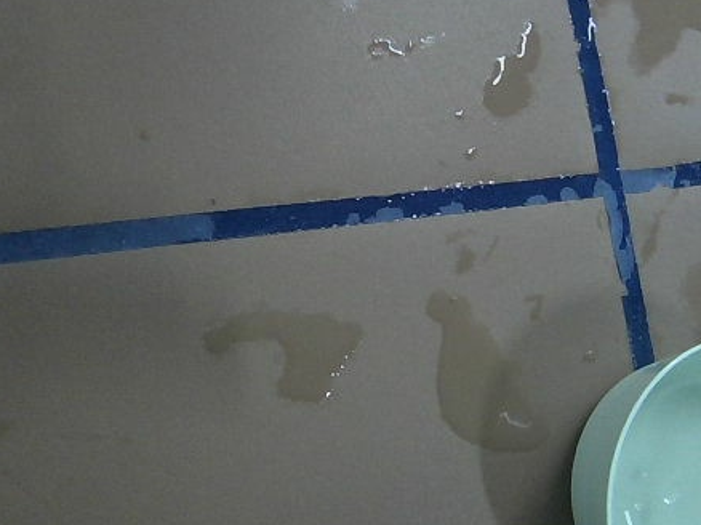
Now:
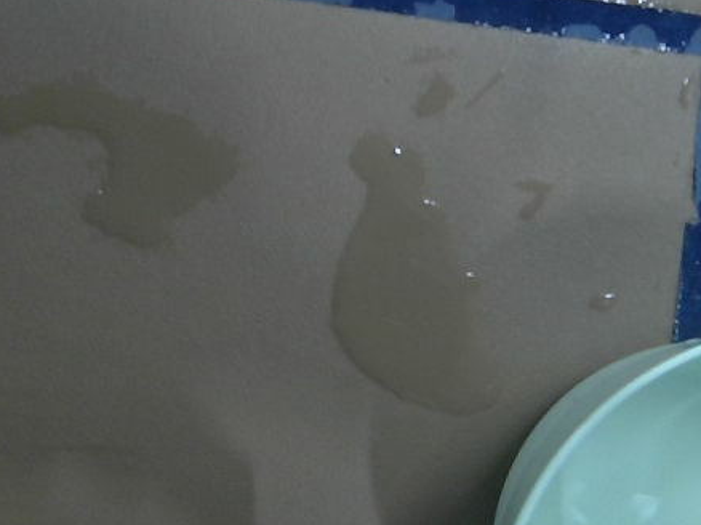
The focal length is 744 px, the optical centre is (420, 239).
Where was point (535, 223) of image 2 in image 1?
[540, 319]
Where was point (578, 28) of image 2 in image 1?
[532, 198]
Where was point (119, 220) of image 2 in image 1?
[300, 389]
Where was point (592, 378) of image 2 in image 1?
[603, 403]
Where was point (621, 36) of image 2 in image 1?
[557, 196]
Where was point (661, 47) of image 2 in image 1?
[580, 197]
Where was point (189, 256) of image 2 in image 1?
[348, 399]
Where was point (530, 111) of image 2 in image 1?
[519, 253]
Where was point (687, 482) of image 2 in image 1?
[668, 450]
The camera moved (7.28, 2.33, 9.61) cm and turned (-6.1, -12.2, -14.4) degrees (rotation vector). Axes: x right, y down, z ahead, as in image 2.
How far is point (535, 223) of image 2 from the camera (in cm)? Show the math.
Match in image 1: (540, 319)
Lens distortion: small
With the camera's turn undone = (540, 319) rotated by (6.1, 12.2, 14.4) degrees = (692, 291)
Shift in x = 692 - 535 = 157 px
Pixels from centre = 692 - 420 = 272 px
Depth = (focal length * move right - pixels from centre * move ahead) / shift = (744 * 7.28 - 272 * 9.61) / 157 = (5416.32 - 2613.92) / 157 = 2802.4 / 157 = 17.8 cm
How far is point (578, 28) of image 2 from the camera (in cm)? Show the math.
Match in image 1: (532, 198)
Lens distortion: small
With the camera's turn undone = (532, 198) rotated by (6.1, 12.2, 14.4) degrees = (720, 166)
Shift in x = 720 - 578 = 142 px
Pixels from centre = 720 - 420 = 300 px
Depth = (focal length * move right - pixels from centre * move ahead) / shift = (744 * 7.28 - 300 * 9.61) / 142 = (5416.32 - 2883) / 142 = 2533.32 / 142 = 17.8 cm
